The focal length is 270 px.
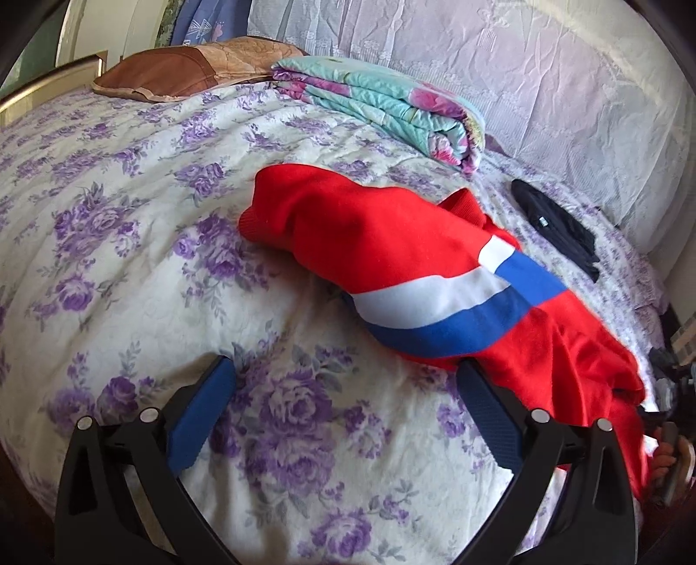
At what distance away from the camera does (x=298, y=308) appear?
12.6 cm

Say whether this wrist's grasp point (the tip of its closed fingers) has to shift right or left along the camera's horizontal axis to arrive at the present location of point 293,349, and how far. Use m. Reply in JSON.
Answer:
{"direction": "left", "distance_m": 0.022}

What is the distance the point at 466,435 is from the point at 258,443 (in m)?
0.090

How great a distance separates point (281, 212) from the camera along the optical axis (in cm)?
9.7

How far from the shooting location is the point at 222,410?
0.269 feet

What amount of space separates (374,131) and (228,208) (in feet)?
1.103

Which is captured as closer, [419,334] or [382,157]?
[419,334]

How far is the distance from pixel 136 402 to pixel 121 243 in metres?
0.084

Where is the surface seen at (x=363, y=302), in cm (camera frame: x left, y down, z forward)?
(-0.6, 0.6, 9.7)

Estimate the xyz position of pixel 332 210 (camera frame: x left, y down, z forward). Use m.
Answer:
(0.004, -0.027, 0.092)

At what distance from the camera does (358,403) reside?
0.100 meters

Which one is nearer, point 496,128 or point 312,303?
point 312,303

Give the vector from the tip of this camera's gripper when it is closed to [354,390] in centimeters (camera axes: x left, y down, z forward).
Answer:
(-0.4, 0.9, -2.5)

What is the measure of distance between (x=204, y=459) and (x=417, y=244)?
0.372 feet

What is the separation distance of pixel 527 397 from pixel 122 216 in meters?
0.237

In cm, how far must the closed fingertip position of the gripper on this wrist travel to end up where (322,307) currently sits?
2.7

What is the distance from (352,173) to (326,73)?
0.313m

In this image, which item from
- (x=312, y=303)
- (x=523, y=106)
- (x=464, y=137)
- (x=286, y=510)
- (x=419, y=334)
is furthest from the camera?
(x=523, y=106)

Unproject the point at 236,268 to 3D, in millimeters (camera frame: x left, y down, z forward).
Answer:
(54, -9, 125)

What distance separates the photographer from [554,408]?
0.372 feet

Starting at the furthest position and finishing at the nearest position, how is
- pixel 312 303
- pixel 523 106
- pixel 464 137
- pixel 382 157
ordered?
1. pixel 523 106
2. pixel 464 137
3. pixel 382 157
4. pixel 312 303

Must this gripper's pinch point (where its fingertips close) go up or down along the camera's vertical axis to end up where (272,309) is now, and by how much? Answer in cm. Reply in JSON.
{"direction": "up", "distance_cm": 2.4}

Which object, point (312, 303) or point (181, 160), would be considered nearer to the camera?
point (312, 303)

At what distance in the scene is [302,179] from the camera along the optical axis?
0.326ft

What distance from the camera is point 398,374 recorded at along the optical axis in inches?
4.43

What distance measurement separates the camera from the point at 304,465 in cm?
7.8

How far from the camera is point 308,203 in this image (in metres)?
0.094
